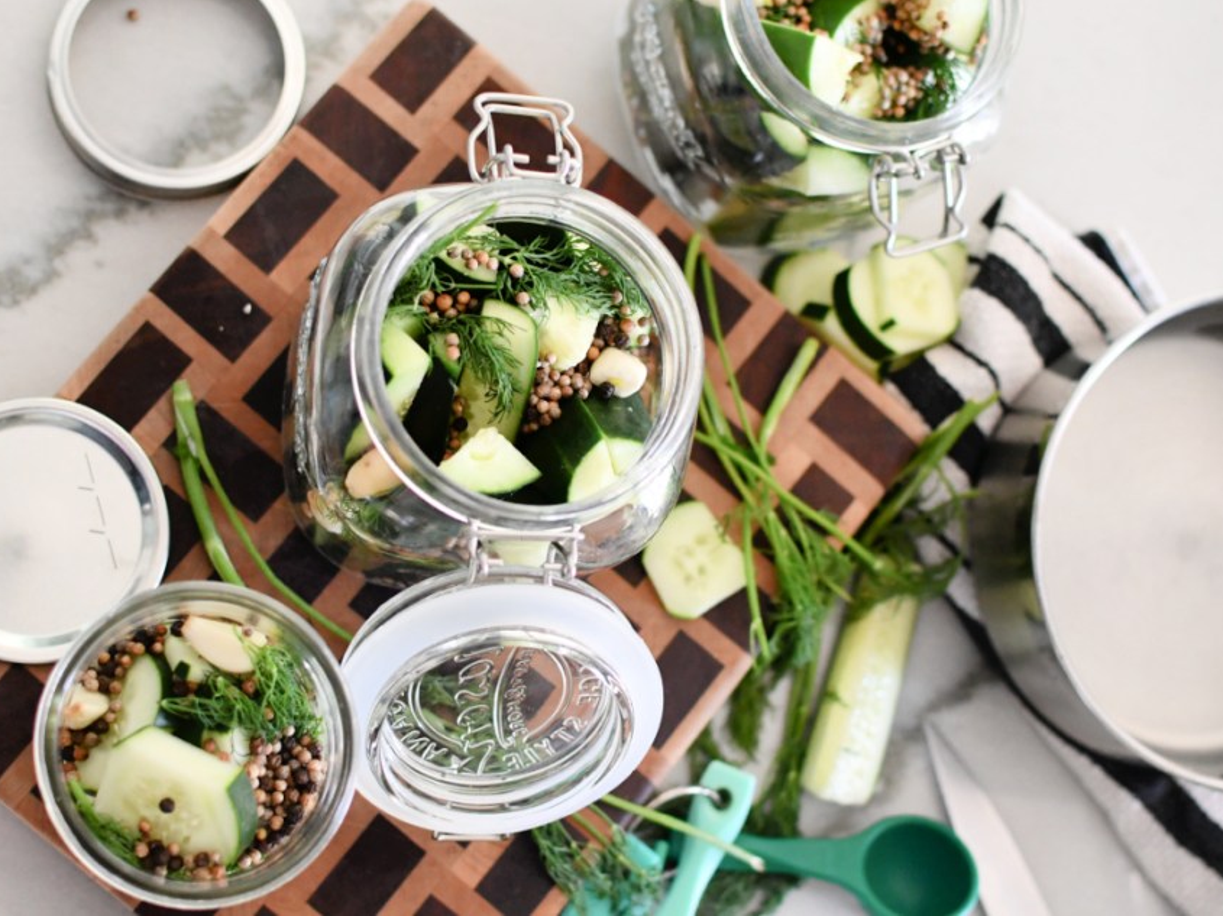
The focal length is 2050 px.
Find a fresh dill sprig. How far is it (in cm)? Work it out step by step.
Location: (255, 706)
Edges: (164, 709), (310, 690)
Size in the image = √((310 - 164)² + (709 - 690)²) = 147 px
Real size ≈ 4.5 cm
Distance = focal length · real size / size in the image = 2050 · 4.5 / 147 = 62.8 cm
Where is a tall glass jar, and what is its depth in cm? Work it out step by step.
Location: (374, 420)
Edges: (320, 549), (636, 220)
Size in the image = √((636 - 320)² + (549 - 220)²) = 456 px
Real size ≈ 13.6 cm
Distance = focal length · real size / size in the image = 2050 · 13.6 / 456 = 61.1 cm
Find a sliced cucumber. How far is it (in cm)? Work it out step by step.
Location: (178, 795)
Edges: (106, 764), (255, 829)
Size in the image = √((255 - 106)² + (829 - 764)²) = 163 px
Real size ≈ 4.8 cm
Distance = focal length · real size / size in the image = 2050 · 4.8 / 163 = 60.4 cm
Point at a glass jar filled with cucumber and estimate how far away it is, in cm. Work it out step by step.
Location: (492, 473)
Edges: (485, 835), (498, 94)
Size in the image = √((498 - 485)² + (835 - 94)²) = 741 px
Real size ≈ 22.2 cm
Distance = focal length · real size / size in the image = 2050 · 22.2 / 741 = 61.4 cm
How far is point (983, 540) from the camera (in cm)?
76.4
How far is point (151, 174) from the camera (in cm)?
72.8
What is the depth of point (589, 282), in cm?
61.9
